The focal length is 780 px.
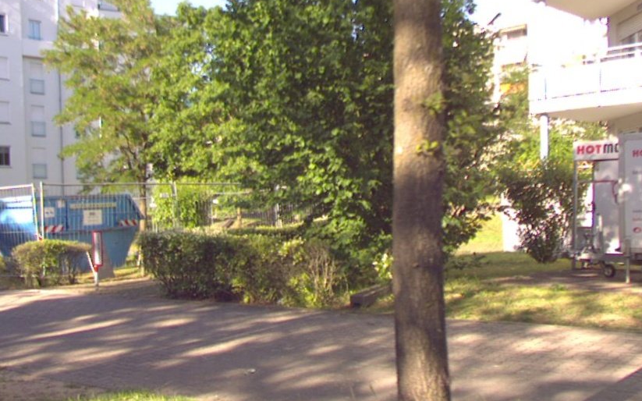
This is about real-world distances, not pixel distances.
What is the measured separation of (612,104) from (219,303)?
11.6 m

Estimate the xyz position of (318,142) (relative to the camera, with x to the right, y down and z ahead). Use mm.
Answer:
(-46, -746, 10389)

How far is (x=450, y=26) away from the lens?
3707 millimetres

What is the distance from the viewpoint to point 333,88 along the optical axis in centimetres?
1049

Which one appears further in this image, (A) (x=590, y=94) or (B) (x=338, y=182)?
(A) (x=590, y=94)

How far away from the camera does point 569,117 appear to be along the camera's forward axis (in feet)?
68.6

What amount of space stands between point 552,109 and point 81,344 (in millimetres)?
14432

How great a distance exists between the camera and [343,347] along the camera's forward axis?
751cm

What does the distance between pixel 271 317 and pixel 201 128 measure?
2360 cm

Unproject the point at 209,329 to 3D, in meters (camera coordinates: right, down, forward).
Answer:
(-1.29, 1.44, 8.81)

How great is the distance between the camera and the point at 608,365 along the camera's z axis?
6301 millimetres

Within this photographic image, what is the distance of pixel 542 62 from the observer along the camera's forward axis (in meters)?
19.8

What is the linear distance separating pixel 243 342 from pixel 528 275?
6.19 meters

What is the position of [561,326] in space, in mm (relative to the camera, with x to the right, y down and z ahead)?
(2552, 1312, 8496)

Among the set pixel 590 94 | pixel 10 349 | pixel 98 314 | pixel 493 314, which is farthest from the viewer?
pixel 590 94

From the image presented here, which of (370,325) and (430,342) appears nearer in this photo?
(430,342)

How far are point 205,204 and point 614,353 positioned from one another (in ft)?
44.5

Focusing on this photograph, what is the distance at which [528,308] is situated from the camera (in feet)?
30.5

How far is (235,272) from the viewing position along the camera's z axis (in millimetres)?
11104

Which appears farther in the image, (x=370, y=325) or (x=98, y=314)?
(x=98, y=314)

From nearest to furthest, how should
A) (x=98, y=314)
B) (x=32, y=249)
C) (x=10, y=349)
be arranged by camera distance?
(x=10, y=349)
(x=98, y=314)
(x=32, y=249)

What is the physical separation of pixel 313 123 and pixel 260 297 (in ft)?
8.10

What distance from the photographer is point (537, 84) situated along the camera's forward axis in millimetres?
19867
